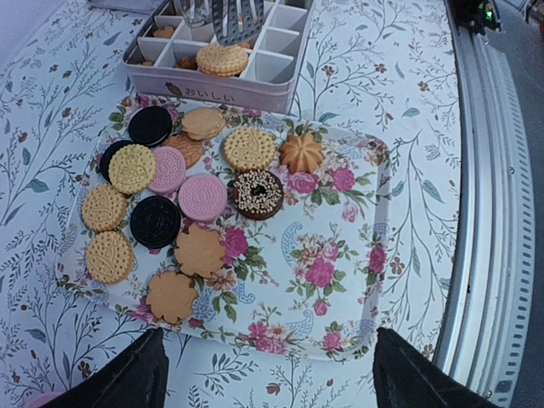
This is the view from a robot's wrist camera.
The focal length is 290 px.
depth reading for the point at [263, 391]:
21.0 cm
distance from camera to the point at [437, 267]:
25.1 cm
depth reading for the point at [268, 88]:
24.3 cm
